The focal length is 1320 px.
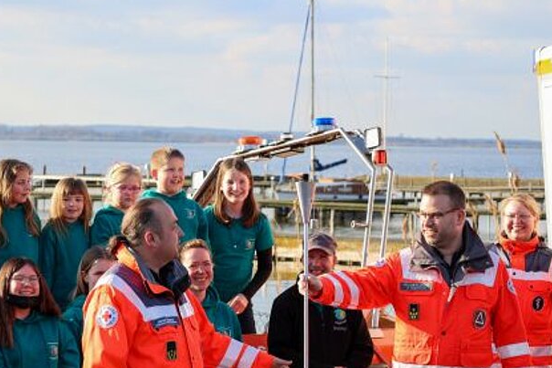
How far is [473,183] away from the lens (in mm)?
61276

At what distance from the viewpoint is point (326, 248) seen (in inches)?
277

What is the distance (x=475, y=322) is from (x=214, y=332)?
1264 millimetres

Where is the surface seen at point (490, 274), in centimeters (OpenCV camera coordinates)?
(103, 44, 635)

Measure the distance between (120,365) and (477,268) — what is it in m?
1.89

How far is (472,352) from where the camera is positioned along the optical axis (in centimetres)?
627

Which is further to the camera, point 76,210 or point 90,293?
point 76,210

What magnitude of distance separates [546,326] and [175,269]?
2.89 metres

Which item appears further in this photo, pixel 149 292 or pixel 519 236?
pixel 519 236

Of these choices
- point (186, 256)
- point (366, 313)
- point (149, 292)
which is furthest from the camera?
point (366, 313)

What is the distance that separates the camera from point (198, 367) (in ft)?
18.3

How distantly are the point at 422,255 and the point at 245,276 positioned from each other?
218 cm

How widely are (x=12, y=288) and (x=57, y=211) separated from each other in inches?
55.1

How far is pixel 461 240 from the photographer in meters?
6.35

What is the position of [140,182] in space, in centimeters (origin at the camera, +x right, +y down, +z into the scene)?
(-83, -1, 810)

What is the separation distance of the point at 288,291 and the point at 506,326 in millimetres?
1228

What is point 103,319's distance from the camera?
5.37 metres

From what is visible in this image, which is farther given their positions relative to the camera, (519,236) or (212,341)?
(519,236)

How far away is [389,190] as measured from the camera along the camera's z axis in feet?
27.0

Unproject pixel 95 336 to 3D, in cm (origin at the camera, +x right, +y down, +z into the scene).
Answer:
(-73, 62, 537)

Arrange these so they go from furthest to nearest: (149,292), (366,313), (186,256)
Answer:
(366,313), (186,256), (149,292)

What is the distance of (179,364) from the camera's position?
18.0ft

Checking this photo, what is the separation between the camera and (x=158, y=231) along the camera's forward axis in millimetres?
5482
